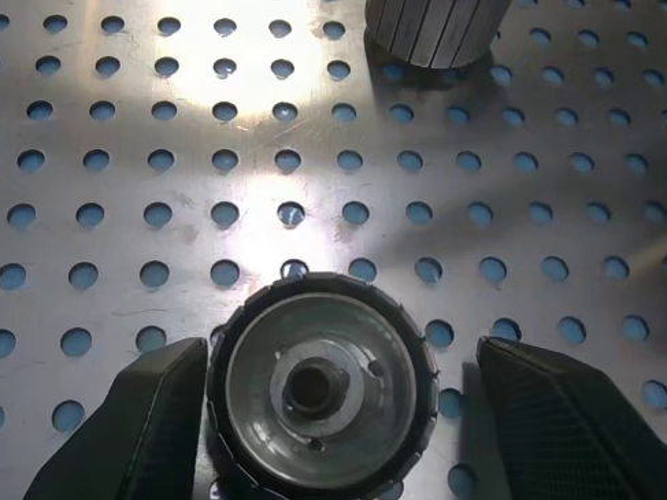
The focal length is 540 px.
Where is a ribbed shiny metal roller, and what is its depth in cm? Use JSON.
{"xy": [434, 22], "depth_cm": 13.0}
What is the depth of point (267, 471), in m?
0.085
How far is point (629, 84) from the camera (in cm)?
14.7
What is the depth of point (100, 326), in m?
0.110
